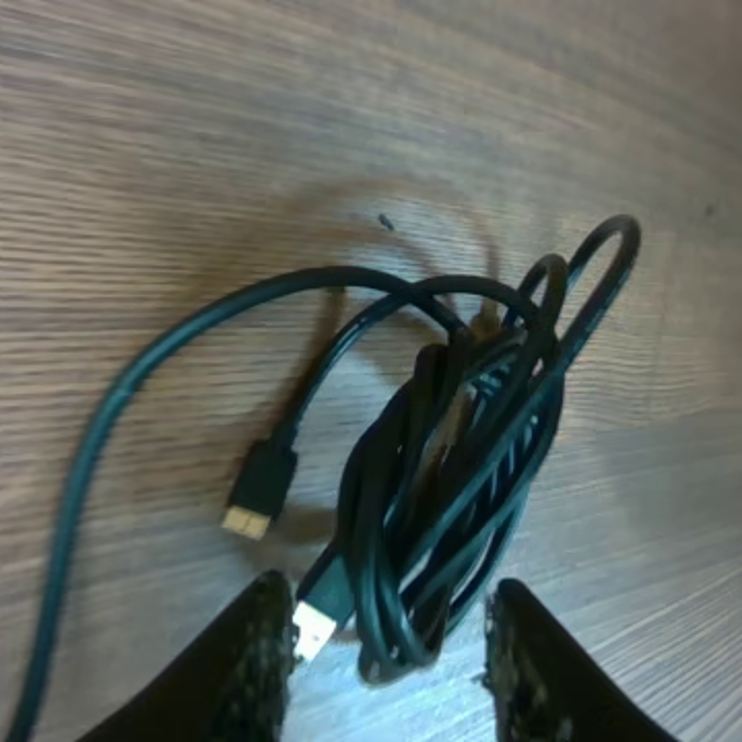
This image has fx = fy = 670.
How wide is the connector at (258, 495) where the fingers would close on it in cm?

Around 1.5 centimeters, I'd say.

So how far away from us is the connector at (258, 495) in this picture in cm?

The connector at (258, 495) sits about 19.6 centimeters away.

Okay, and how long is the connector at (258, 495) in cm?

About 2.9 centimeters, I think.

